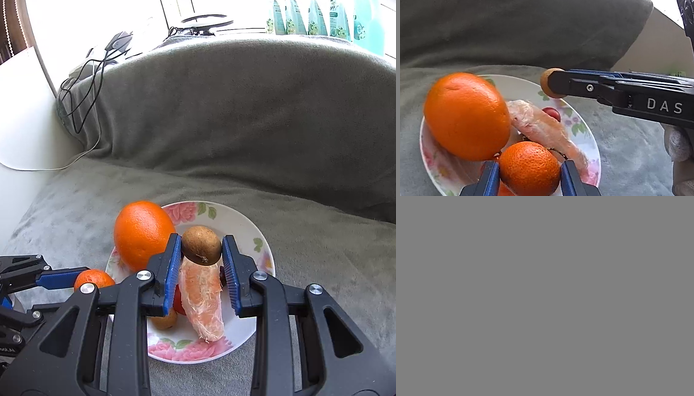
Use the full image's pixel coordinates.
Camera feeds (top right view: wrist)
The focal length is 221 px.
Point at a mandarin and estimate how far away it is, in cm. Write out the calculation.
Pixel: (530, 171)
Opposite edges: (507, 148), (552, 193)
Size in pixels = √((552 − 507)² + (193 − 148)²) = 64 px
Real size ≈ 3.5 cm
Distance from the camera = focal length × real size ÷ size in pixels = 221 × 3.5 ÷ 64 = 12.1 cm
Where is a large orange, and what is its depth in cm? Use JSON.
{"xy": [467, 115], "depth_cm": 15.1}
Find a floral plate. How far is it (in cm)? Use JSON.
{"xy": [581, 130], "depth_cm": 24.9}
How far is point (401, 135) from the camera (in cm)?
18.6
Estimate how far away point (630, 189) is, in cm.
24.5
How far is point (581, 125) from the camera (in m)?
0.252
